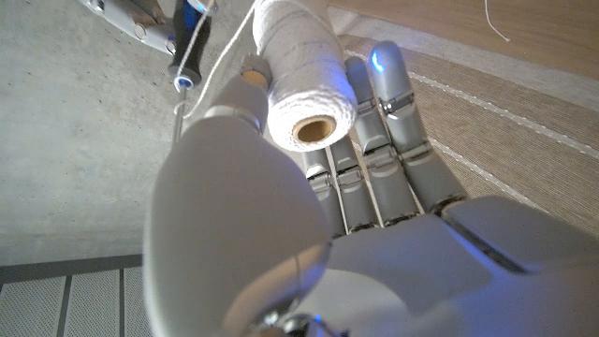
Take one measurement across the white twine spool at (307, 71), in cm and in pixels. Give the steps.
Actual span ≈ 4.1 cm
Endpoints: (272, 77), (344, 65)
Span in the image = √((344 − 272)² + (77 − 65)²) = 73 px
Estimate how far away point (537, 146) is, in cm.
36.7
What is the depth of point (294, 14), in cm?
12.2
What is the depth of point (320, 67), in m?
0.107
